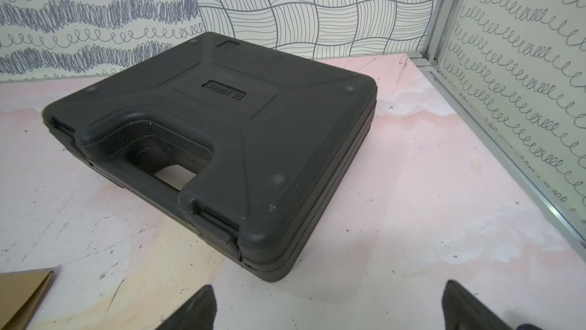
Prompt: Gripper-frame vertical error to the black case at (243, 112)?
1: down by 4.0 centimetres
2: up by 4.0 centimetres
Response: 2

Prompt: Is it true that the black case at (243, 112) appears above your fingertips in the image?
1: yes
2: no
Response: 1

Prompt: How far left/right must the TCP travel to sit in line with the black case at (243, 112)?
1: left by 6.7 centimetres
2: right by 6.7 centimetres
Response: 1

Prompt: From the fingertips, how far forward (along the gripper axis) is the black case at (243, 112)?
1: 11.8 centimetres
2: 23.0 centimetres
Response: 1

